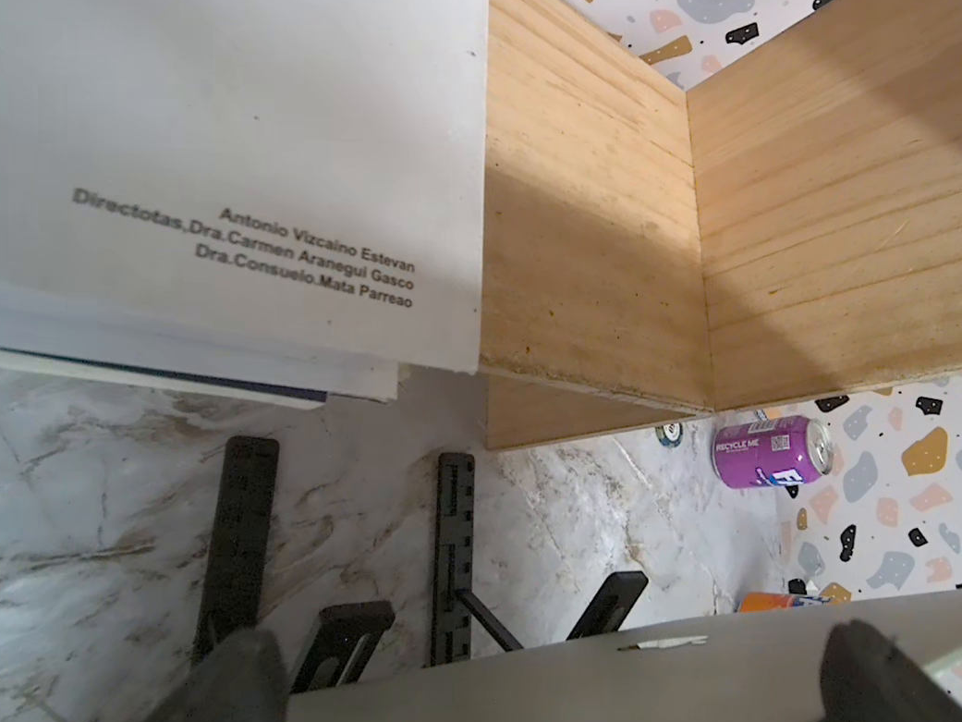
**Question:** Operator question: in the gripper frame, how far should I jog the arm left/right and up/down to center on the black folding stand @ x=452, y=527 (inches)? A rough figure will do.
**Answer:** Left 3 in, then down 10 in.

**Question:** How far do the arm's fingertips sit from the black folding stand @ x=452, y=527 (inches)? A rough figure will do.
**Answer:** Approximately 15 in.

